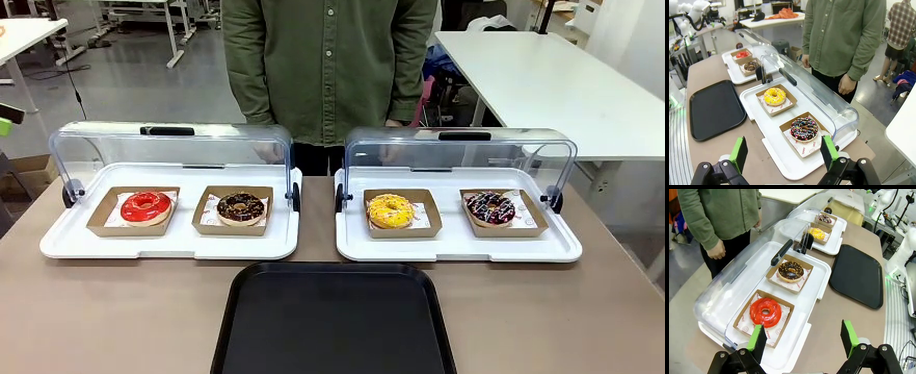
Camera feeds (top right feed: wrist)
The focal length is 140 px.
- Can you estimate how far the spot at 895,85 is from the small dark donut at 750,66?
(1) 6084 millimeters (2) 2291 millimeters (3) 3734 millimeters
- (2) 2291 millimeters
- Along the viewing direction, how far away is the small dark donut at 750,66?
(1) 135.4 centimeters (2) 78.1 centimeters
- (2) 78.1 centimeters
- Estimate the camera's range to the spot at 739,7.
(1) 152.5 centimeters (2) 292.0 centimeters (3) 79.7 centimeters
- (2) 292.0 centimeters
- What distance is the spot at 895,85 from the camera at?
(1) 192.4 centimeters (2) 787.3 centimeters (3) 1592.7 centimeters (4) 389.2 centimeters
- (1) 192.4 centimeters
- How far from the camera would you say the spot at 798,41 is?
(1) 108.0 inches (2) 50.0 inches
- (1) 108.0 inches
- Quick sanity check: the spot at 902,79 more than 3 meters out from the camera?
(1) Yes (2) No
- (2) No
